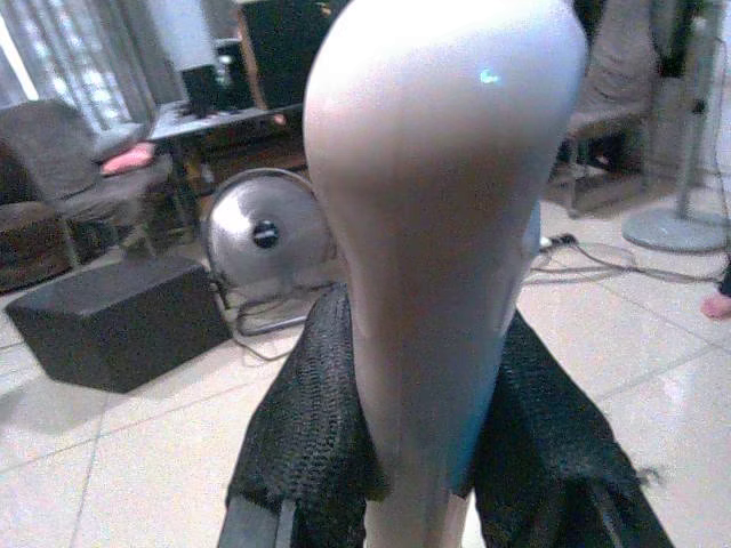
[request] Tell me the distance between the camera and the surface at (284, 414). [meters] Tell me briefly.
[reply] I'd estimate 0.062 meters.
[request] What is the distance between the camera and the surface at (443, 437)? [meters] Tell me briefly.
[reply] The camera is 0.063 meters from the surface at (443, 437).
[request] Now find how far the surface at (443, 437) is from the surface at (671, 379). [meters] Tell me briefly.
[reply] That's roughly 1.225 meters.
